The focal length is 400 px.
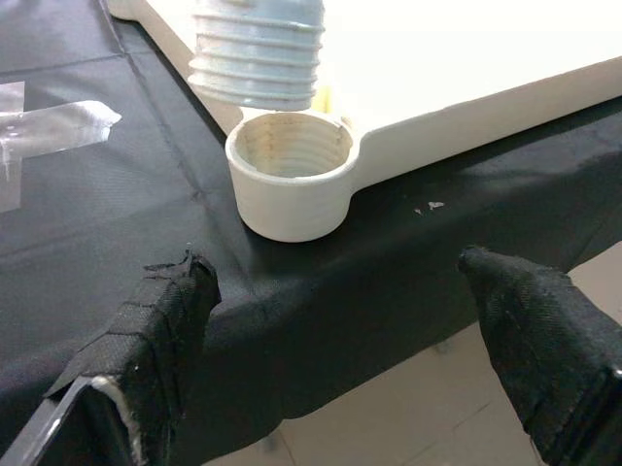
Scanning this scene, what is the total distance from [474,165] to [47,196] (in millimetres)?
242

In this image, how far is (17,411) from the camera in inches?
5.85

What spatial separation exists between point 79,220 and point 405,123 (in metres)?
0.17

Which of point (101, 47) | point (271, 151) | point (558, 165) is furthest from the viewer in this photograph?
point (101, 47)

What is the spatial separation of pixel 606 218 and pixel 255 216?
0.869 feet

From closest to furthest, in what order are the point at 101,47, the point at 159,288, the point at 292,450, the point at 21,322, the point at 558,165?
the point at 159,288
the point at 21,322
the point at 558,165
the point at 101,47
the point at 292,450

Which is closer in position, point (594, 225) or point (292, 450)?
point (594, 225)

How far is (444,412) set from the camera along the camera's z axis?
796 mm

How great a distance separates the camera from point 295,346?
0.628ft

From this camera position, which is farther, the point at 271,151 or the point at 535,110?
the point at 535,110

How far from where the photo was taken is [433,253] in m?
0.21

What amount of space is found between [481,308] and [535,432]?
0.03 m

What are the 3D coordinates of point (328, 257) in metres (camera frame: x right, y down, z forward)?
(0.008, 0.009, 0.186)

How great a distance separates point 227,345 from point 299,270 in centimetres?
4.5

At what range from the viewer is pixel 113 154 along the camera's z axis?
23.7 centimetres

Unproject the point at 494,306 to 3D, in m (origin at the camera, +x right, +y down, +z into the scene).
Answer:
(0.041, 0.015, 0.088)

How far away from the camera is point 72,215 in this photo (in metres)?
0.20

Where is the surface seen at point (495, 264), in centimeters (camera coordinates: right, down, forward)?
(4.1, 0.6, 8.8)

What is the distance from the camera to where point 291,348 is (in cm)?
19.1

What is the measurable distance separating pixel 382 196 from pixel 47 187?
0.18 metres

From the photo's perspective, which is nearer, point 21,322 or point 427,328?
point 21,322

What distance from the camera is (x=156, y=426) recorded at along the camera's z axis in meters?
0.07

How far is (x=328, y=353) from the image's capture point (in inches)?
8.19
